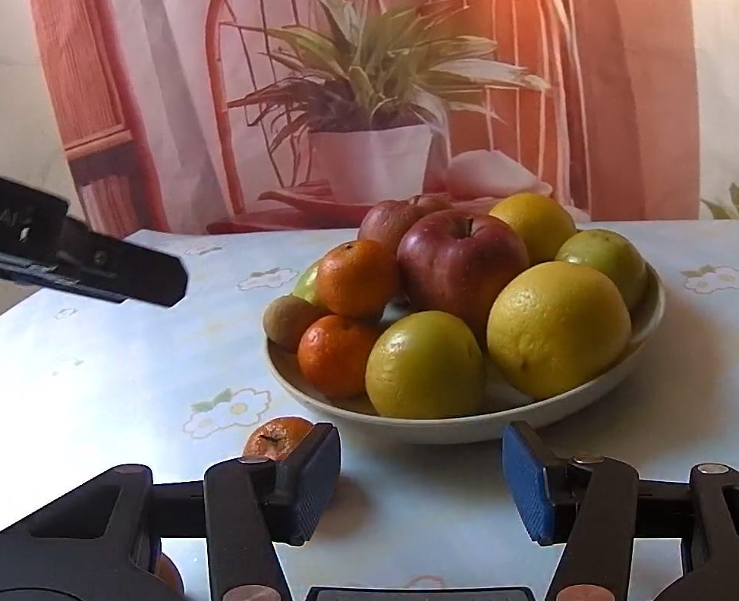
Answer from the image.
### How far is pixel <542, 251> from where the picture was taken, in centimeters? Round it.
about 28 cm

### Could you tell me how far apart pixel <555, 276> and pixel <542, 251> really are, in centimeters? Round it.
about 8 cm

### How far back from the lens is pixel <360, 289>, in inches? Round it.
about 10 in

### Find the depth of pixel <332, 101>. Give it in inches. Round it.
about 22 in

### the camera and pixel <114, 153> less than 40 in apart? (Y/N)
Y

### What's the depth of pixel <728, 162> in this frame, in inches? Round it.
about 17 in

